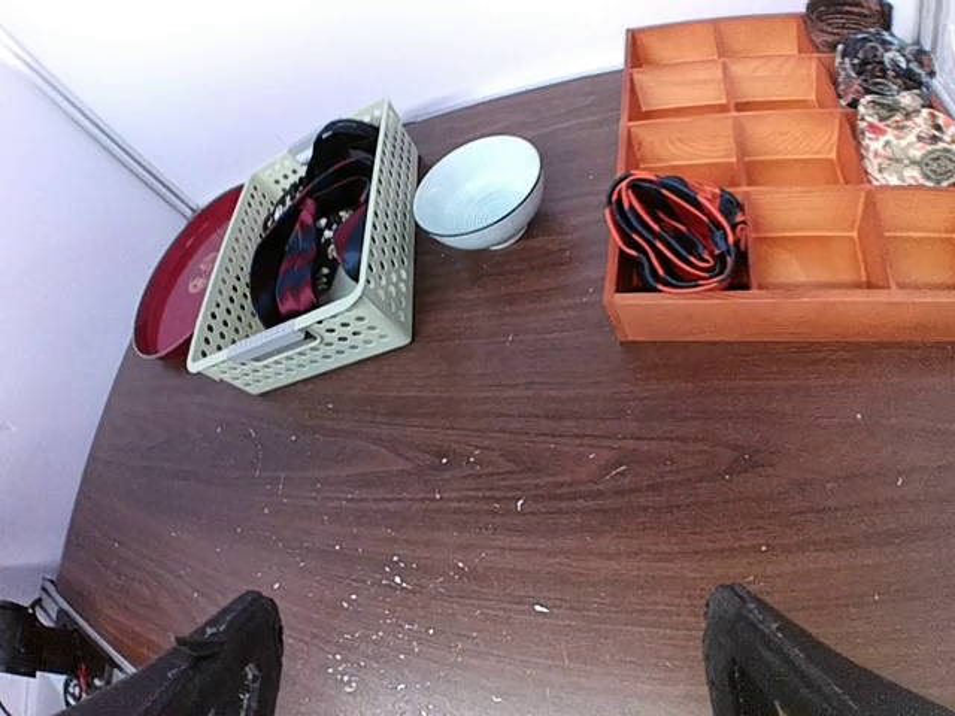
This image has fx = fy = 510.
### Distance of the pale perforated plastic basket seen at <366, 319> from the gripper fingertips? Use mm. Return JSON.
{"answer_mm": 307}

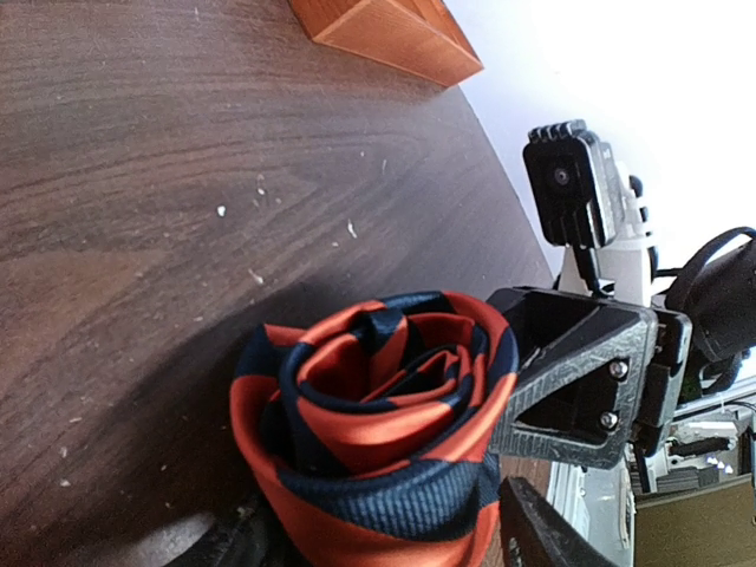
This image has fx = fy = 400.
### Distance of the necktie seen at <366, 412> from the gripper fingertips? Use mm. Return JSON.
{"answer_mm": 35}

